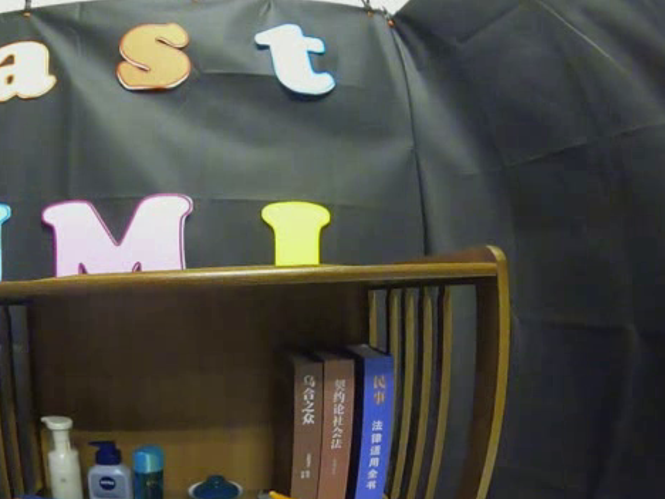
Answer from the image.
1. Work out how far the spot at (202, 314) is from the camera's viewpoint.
It's about 0.662 m away.
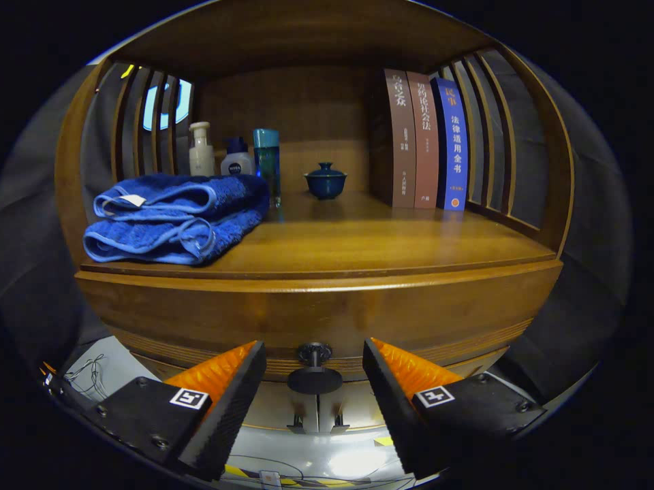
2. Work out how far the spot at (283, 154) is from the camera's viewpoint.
It's about 0.417 m away.
